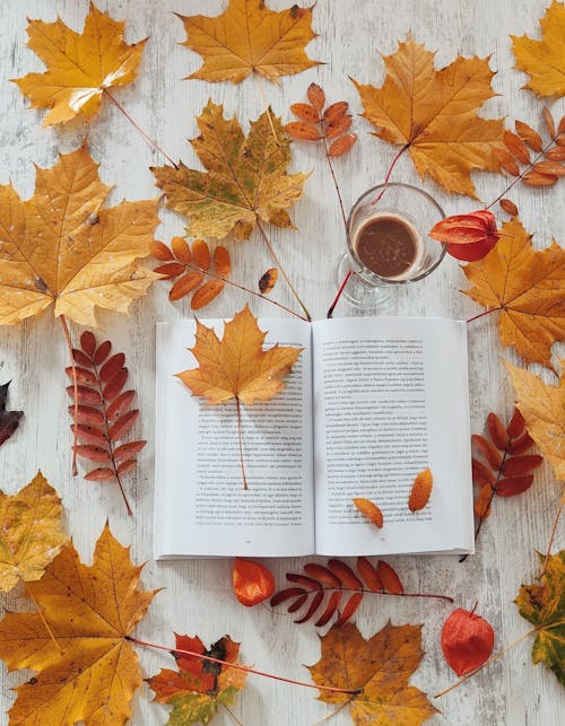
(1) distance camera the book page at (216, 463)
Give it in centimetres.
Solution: 95.0 cm, roughly.
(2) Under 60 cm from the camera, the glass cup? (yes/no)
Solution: no
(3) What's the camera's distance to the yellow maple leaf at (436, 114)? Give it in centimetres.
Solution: I'd estimate 98.3 cm.
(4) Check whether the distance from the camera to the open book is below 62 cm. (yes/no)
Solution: no
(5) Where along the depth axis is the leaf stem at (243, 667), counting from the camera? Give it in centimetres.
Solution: Approximately 94.2 cm.
